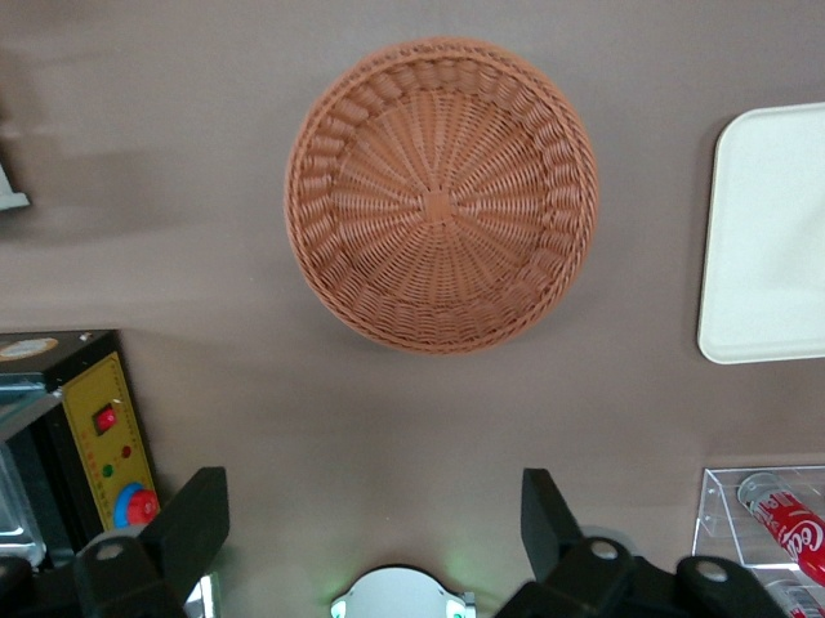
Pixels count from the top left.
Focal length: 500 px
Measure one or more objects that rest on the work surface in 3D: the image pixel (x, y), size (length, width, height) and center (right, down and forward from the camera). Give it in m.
round wicker basket: [441, 197]; [0.282, 0.280, 0.061]; [0.024, -0.099, 0.495] m

